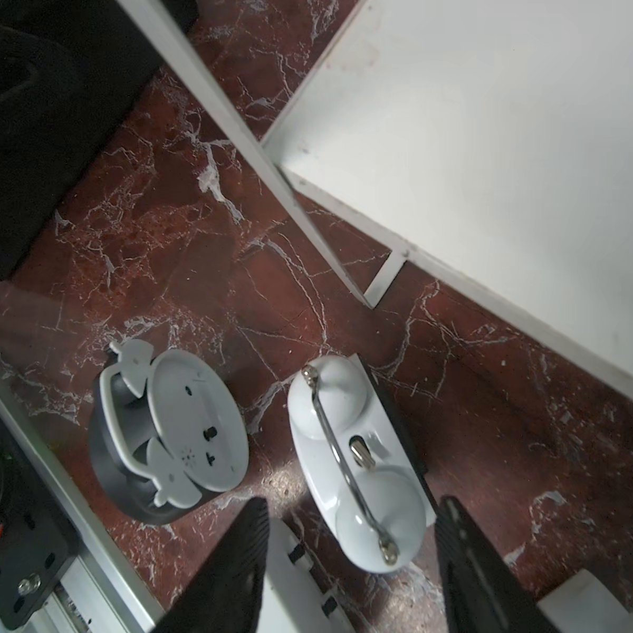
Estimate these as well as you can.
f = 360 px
Tell me how much farther the gripper must advance to line up with the white twin-bell clock at pixel (357, 476). Tell me briefly. Approx. 4 cm.
